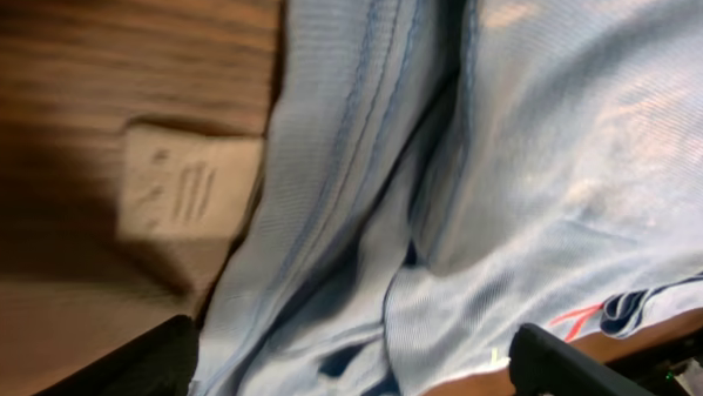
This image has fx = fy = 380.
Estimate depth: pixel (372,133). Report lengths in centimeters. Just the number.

7.9

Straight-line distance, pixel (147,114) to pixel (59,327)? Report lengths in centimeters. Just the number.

6.4

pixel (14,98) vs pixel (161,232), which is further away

pixel (161,232)

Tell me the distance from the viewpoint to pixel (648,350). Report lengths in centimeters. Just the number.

50.6

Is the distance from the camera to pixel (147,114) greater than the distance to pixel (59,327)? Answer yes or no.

No

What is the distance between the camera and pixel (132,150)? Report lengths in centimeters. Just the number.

6.5

